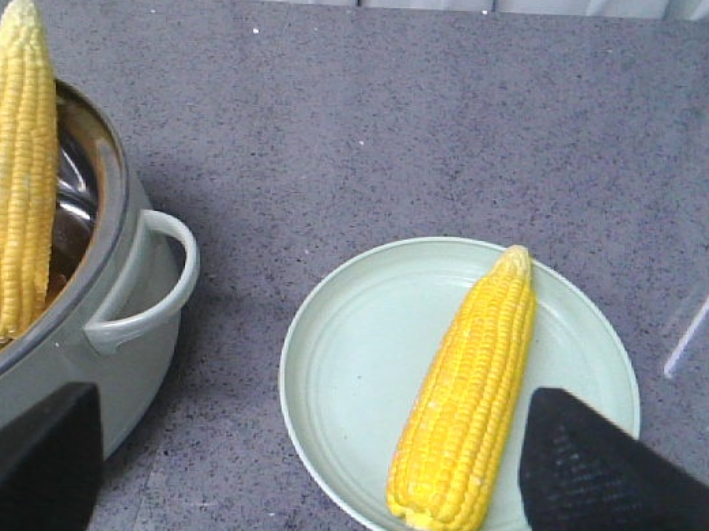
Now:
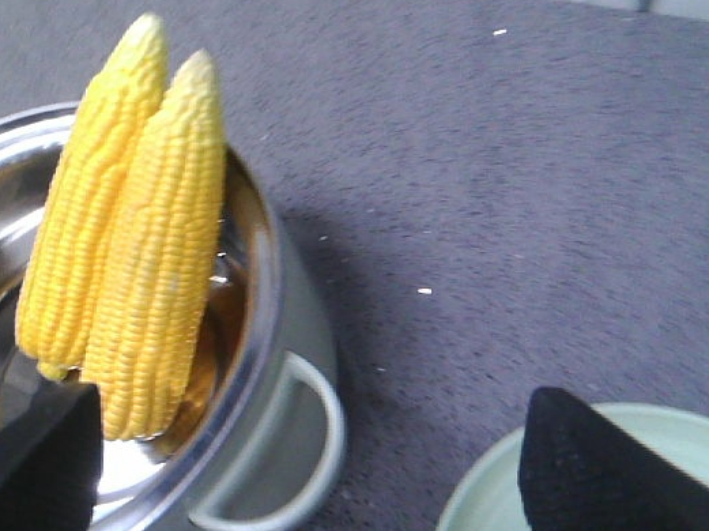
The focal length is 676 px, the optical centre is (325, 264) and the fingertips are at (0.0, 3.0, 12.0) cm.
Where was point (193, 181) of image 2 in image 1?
[32, 93]
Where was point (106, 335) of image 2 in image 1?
out of view
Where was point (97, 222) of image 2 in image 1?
out of view
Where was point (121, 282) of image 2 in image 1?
out of view
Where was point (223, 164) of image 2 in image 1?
[54, 85]
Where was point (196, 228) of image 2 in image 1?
[40, 134]
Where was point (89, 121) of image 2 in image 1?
out of view
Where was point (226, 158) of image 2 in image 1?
[55, 88]
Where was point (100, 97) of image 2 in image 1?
out of view
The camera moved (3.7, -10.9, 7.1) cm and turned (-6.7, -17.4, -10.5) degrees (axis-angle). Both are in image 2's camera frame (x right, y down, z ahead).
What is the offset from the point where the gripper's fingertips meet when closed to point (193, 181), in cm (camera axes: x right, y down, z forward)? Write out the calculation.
Same point in image 1: (32, 93)
Lens distortion: small
Corrected for the turn = (32, 93) rotated by (6.7, 17.4, 10.5) degrees = (287, -9)
Shift in y = -9 - 181 = -190 px
Pixels from centre = -9 - 264 = -273 px
Depth = (focal length * move down - pixels from centre * move ahead) / shift = (676 * (-10.9) - (-273) * 7.1) / (-190) = (-7368.4 - (-1938.3)) / (-190) = -5430.1 / (-190) = 28.6 cm
Right of the camera = (x - centre x) * depth / focal length = (193 - 325) * 28.6 / 676 = -5.6 cm
Down from the camera = (y - centre y) * depth / focal length = (181 - 264) * 28.6 / 676 = -3.5 cm
Offset = (right, down, depth) - fingertips = (-5.6, -3.5, 28.6) - (0.0, 3.0, 12.0) = (-5.6, -6.5, 16.6) cm
Between the fingers? no
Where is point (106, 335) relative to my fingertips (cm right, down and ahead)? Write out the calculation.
Same point in image 1: out of view, so can't triangulate
Depth by eye: about 30.1 cm
Right of the camera = (x - centre x) * depth / focal length = (106 - 325) * 30.1 / 676 = -9.8 cm
Down from the camera = (y - centre y) * depth / focal length = (335 - 264) * 30.1 / 676 = 3.2 cm
Offset = (right, down, depth) - fingertips = (-9.8, 3.2, 30.1) - (0.0, 3.0, 12.0) = (-9.8, 0.2, 18.1) cm
Between the fingers? no
